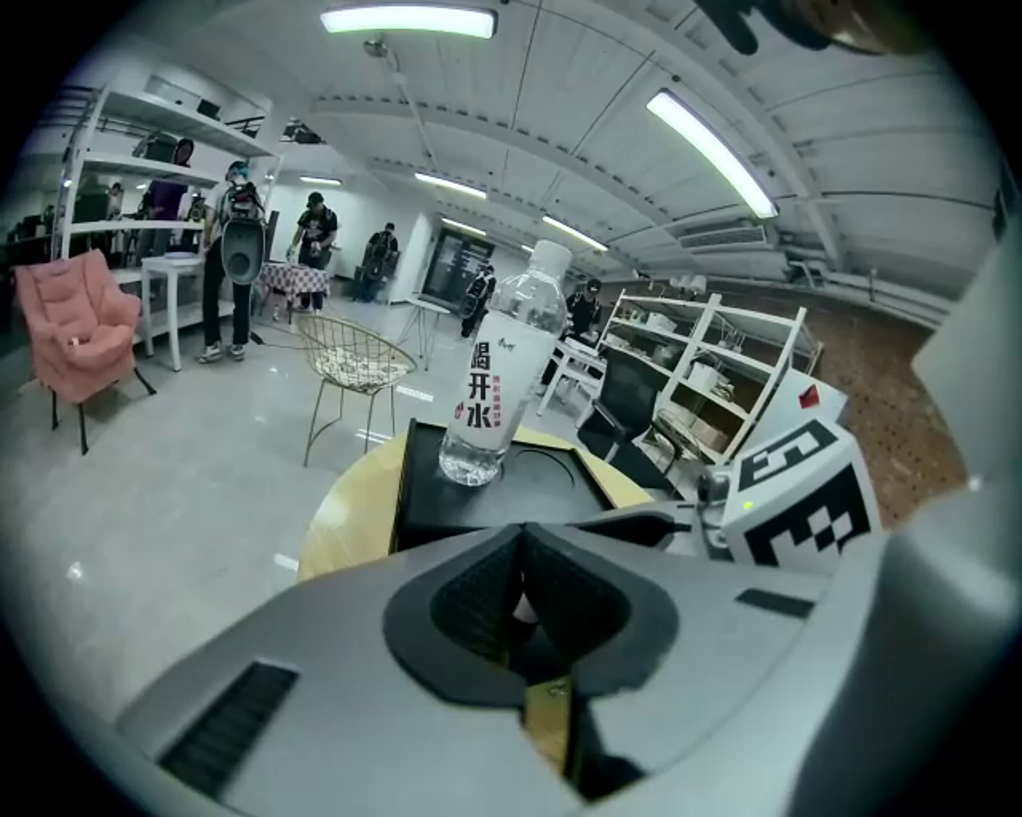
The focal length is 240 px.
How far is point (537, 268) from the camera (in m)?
0.169
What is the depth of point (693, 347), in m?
2.224
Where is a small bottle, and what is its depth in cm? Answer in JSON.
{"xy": [522, 324], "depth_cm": 16.7}
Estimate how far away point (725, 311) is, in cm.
189.8
